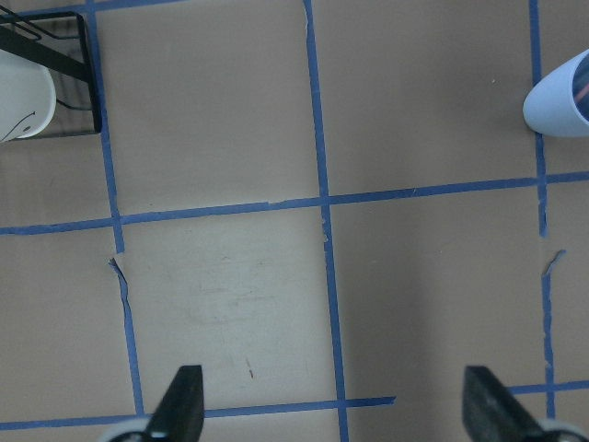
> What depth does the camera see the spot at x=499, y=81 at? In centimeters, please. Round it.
Roughly 47 cm
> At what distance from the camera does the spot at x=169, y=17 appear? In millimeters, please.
Roughly 471 mm
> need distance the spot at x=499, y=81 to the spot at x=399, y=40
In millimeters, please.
Roughly 118 mm
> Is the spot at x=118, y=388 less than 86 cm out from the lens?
Yes
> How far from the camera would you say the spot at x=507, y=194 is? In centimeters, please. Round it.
Roughly 48 cm
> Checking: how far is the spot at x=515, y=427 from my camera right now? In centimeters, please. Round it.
Roughly 11 cm
